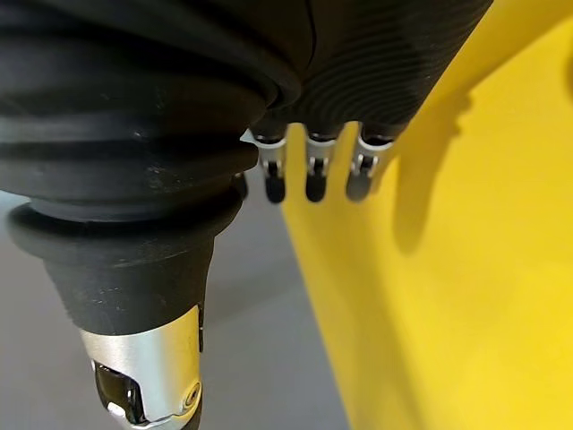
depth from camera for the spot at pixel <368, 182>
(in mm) 141mm.
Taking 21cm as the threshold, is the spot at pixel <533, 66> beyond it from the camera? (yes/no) No.
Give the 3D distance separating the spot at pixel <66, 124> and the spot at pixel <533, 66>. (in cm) 14.0cm.
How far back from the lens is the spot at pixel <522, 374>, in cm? 8.3cm.
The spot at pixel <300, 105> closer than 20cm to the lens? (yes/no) Yes.
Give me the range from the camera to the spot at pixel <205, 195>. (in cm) 6.1cm.
